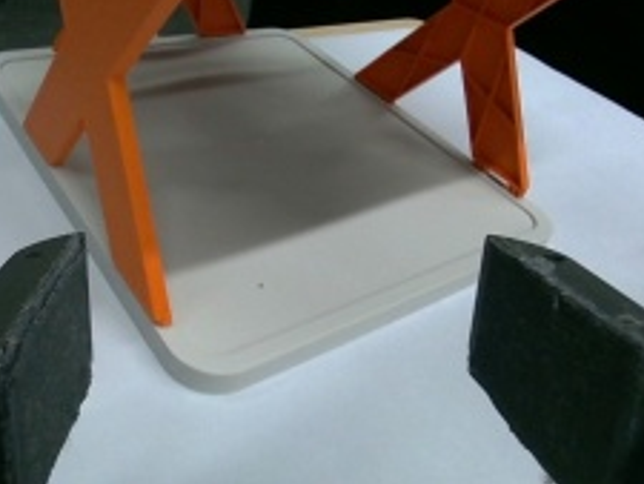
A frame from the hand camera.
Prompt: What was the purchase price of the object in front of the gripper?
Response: The purchase price cannot be determined from the photo.

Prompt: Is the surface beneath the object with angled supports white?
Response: Yes, the surface beneath it is white.

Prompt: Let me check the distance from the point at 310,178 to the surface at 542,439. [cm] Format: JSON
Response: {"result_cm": 25.9}

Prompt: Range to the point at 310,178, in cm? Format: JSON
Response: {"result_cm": 33.8}

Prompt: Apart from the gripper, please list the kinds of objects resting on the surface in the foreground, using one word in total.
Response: Tray

